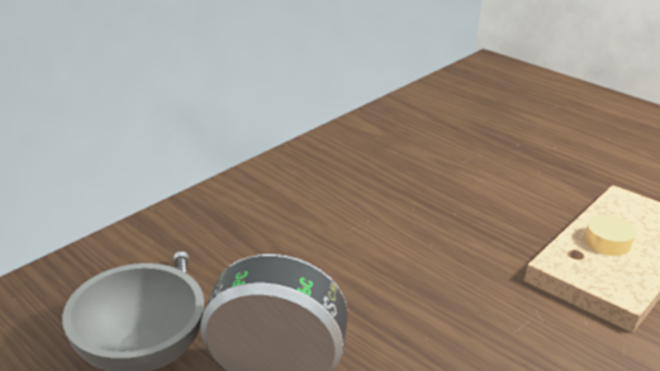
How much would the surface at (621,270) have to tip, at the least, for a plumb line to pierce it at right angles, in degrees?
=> Around 0°.
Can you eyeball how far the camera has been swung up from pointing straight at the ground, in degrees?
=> Around 58°.
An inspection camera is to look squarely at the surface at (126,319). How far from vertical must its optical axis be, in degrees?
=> Around 36°.
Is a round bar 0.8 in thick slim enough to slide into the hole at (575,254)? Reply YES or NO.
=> NO.
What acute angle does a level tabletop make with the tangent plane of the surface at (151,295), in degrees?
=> Around 54°.
